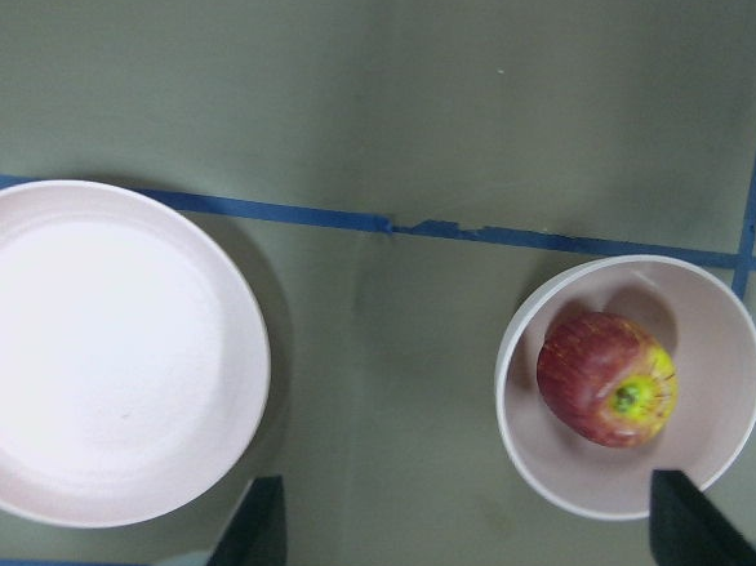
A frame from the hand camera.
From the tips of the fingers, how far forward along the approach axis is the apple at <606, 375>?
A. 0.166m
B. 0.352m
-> A
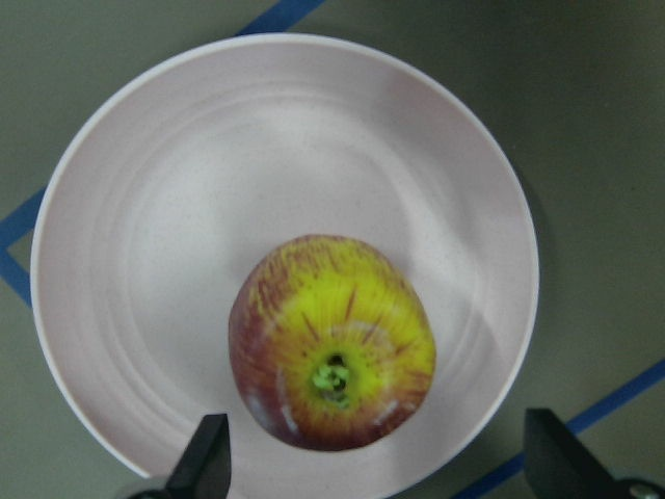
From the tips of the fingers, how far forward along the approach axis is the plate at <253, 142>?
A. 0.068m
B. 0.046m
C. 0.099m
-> B
